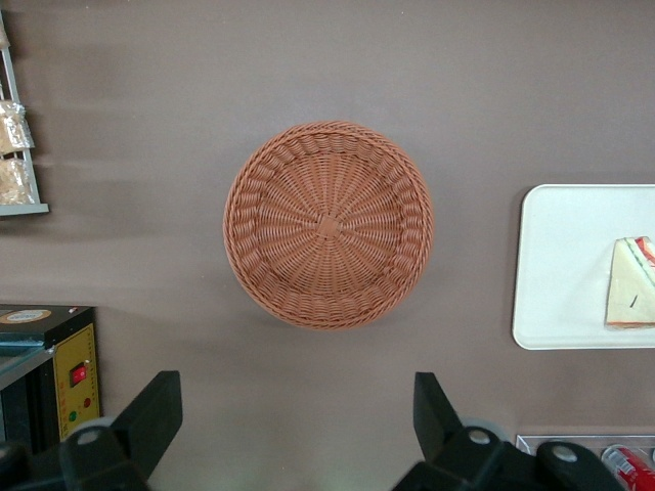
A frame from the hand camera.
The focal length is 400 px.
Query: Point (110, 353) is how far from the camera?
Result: 633mm
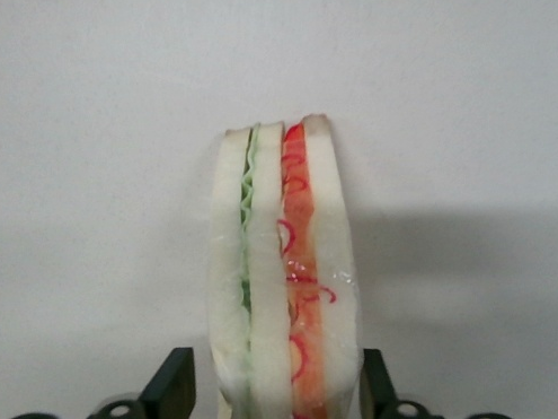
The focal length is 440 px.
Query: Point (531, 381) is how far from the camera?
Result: 208mm
